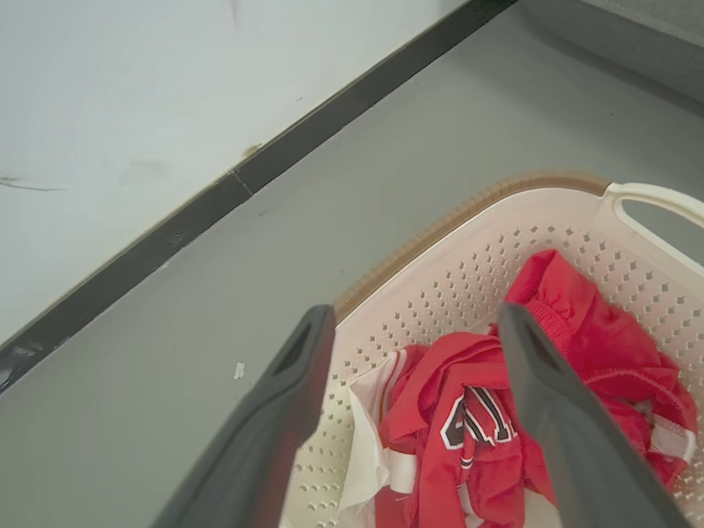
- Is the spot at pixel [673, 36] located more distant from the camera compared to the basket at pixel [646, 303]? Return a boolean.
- true
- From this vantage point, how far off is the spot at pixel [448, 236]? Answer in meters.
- 0.270m
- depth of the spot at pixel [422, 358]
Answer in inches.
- 11.9in
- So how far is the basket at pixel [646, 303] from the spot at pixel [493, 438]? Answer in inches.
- 5.7in
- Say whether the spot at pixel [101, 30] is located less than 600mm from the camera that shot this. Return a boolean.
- true
